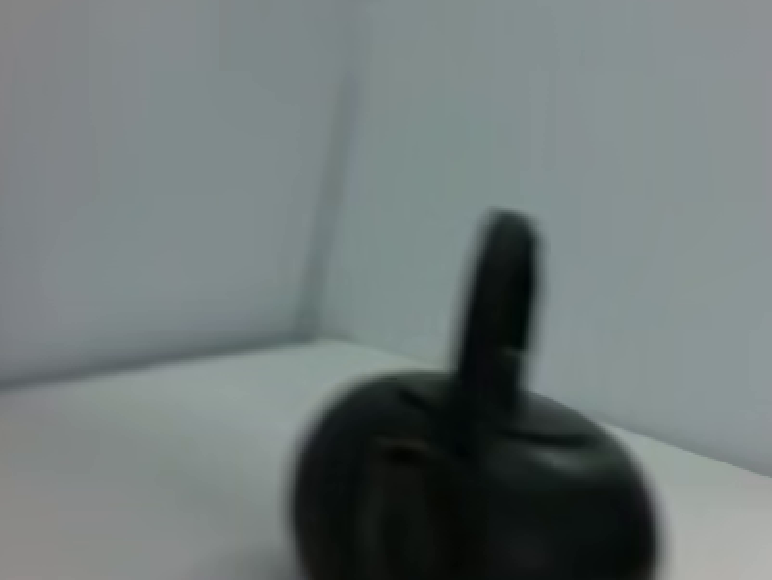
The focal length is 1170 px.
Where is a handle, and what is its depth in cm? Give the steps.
Position in the image: (499, 297)
Edge pixels: (472, 456), (521, 214)
Apparent span = √((521 - 472)² + (456 - 214)²) = 247 px
Physical span ≈ 8.4 cm
Depth = focal length · physical span / apparent span = 1170 · 8.4 / 247 = 39.8 cm
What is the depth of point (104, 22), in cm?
62.7
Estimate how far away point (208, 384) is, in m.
0.726
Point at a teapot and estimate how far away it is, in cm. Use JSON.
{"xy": [476, 548], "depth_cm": 37.1}
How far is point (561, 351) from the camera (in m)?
0.841
